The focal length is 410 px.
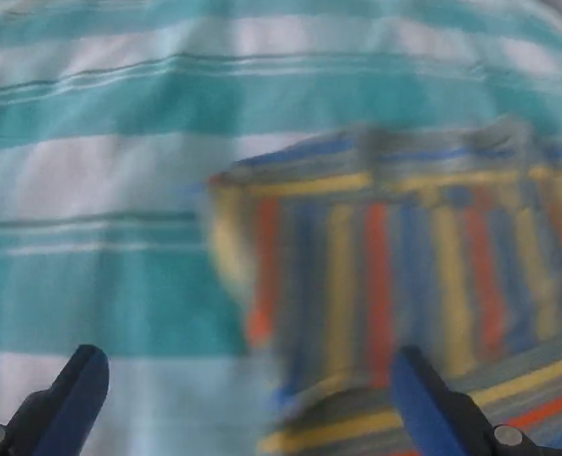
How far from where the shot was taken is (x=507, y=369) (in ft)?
0.76

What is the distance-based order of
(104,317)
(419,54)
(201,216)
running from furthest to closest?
(419,54) > (201,216) > (104,317)

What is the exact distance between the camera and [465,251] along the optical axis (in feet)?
0.89

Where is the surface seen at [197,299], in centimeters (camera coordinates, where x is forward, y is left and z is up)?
(24.4, 5.1, -4.4)

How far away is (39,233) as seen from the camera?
0.25 meters

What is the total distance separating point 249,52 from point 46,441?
0.36 metres

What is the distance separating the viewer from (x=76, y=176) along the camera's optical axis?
27.8 centimetres

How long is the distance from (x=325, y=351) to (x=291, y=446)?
58mm

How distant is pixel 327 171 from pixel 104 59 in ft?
0.81

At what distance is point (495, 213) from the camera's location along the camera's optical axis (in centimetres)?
29.0

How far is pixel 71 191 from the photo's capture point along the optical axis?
271 mm

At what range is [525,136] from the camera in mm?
328

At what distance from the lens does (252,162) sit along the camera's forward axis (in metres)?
0.30

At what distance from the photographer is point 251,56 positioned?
36.0 centimetres

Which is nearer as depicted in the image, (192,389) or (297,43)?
(192,389)

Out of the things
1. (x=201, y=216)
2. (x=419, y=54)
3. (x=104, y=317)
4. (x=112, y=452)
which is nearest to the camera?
(x=112, y=452)

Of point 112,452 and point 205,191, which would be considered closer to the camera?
point 112,452

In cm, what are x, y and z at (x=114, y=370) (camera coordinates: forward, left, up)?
(21.6, 9.7, -8.4)

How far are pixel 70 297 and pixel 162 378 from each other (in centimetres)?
8.0

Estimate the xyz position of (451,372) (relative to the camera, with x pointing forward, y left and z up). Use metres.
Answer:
(0.229, -0.108, -0.088)

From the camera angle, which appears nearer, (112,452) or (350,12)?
(112,452)

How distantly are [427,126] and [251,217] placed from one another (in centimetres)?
17.5

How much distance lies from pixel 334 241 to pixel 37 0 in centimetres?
51.9
